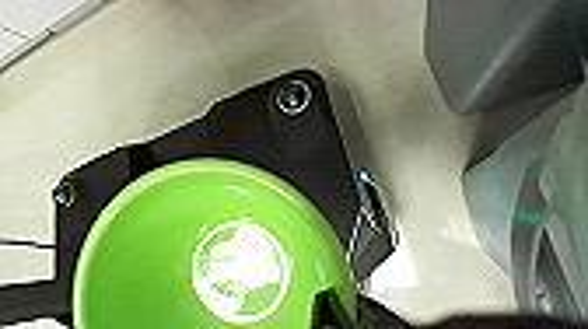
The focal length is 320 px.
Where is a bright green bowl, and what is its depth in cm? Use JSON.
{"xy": [218, 253], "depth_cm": 17.3}
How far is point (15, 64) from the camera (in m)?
1.265
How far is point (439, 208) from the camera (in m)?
0.664
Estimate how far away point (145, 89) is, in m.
0.993
